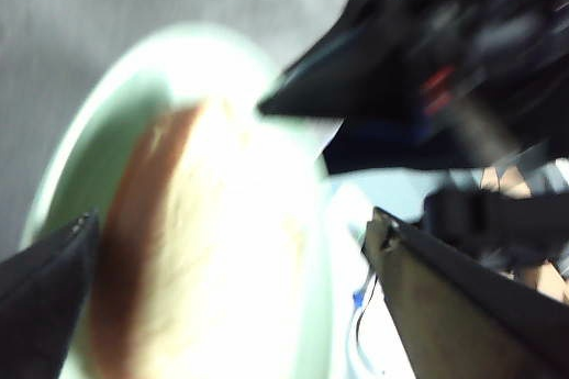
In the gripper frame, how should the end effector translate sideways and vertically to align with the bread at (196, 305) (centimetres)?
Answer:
In gripper coordinates, pointing the fingers straight at the bread at (196, 305) calls for a shift of 1.2cm left and 2.5cm down.
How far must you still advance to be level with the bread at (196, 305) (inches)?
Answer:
The along-axis distance from the fingertips to the bread at (196, 305) works out to 0.3in.
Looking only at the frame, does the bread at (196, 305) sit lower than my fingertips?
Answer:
Yes.
